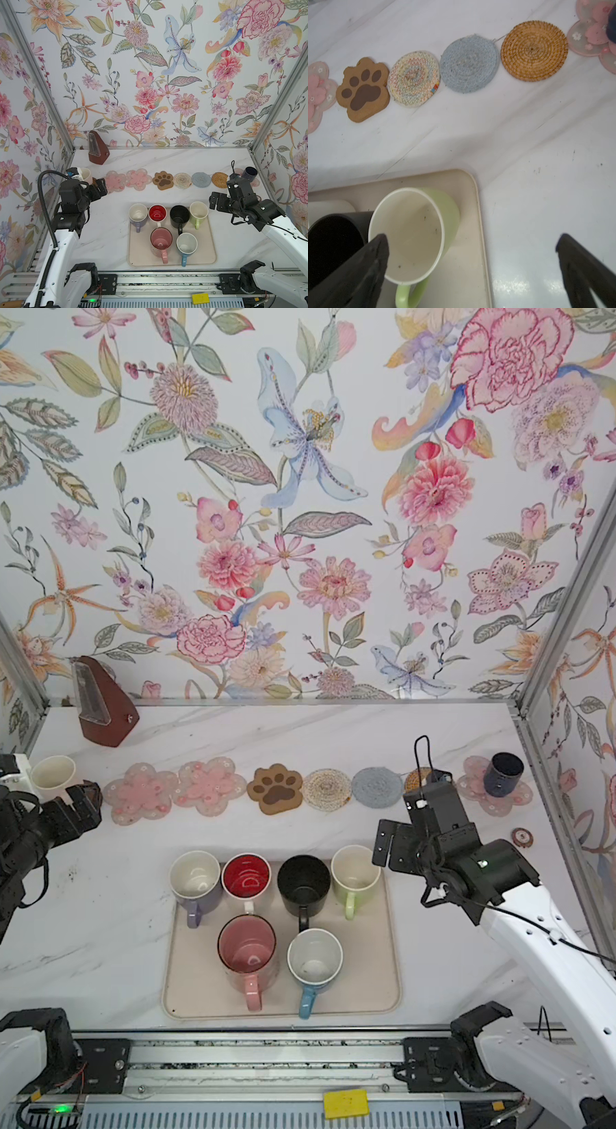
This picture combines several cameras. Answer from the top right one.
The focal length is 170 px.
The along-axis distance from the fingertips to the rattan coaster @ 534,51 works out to 10.3 inches.
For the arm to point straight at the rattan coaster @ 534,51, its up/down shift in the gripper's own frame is 3.5 inches up.
